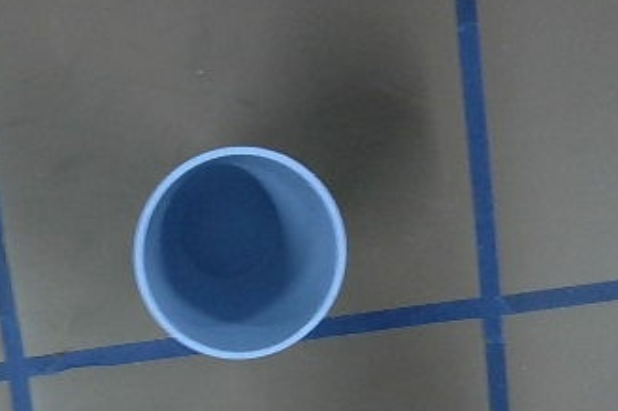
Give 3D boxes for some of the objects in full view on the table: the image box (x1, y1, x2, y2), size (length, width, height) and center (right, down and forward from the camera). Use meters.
- blue cup: [134, 147, 347, 360]; [0.080, 0.077, 0.099]; [-0.033, 0.016, 0.381] m

